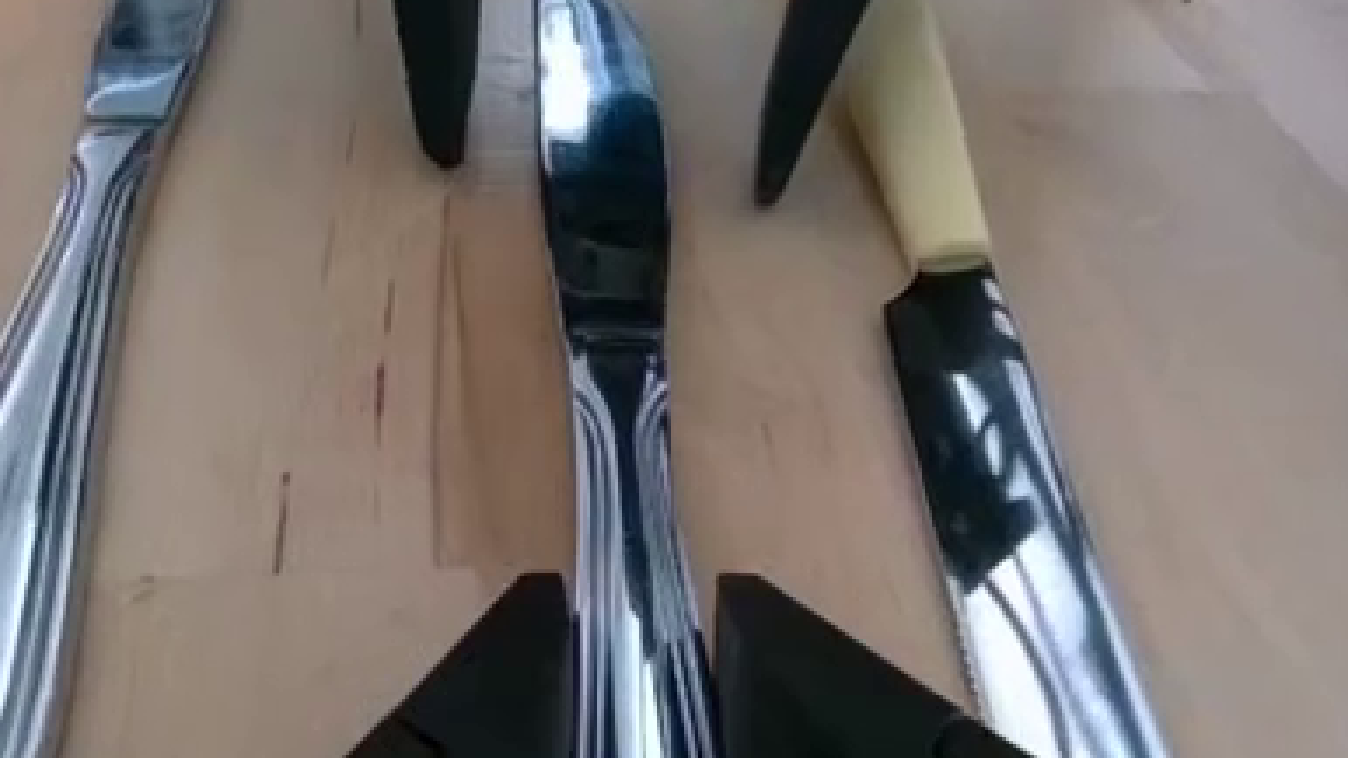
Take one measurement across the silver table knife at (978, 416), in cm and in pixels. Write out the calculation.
Physical size: about 1.5 cm
Edge pixels: (913, 438), (1039, 397)
Size in pixels = sqrt((1039 - 913)^2 + (438 - 397)^2) = 133 px
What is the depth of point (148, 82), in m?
0.158
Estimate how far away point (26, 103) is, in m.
0.161
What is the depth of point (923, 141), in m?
0.142
